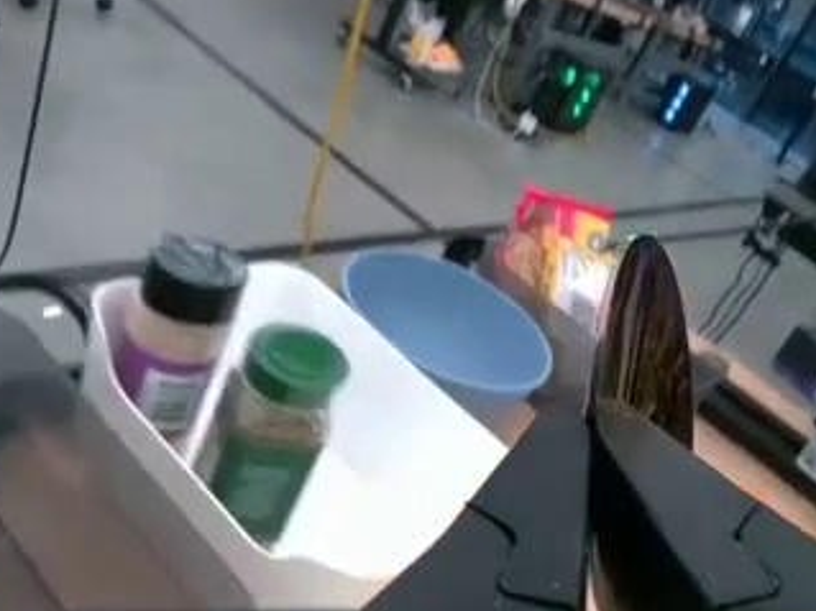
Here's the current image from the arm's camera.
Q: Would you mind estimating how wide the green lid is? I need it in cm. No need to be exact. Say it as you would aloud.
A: four centimetres
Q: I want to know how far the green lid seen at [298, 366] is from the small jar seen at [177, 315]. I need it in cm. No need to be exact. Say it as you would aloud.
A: six centimetres
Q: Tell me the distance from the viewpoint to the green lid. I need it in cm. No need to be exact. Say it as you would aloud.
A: thirty-five centimetres
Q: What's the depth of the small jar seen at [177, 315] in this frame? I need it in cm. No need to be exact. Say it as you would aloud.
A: thirty-seven centimetres
